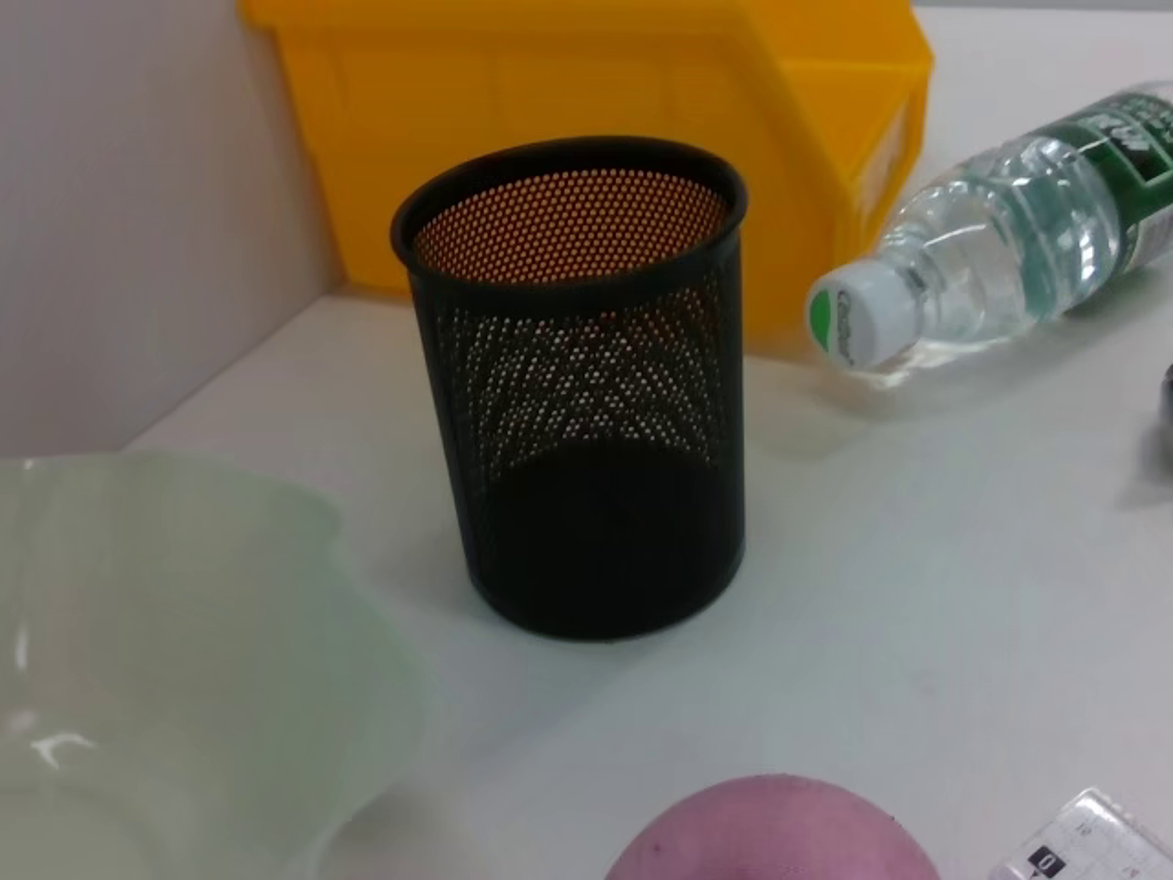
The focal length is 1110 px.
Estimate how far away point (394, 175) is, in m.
0.420
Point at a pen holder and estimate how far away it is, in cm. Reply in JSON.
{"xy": [578, 385], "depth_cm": 24.9}
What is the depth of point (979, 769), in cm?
24.8
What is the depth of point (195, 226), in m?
0.397
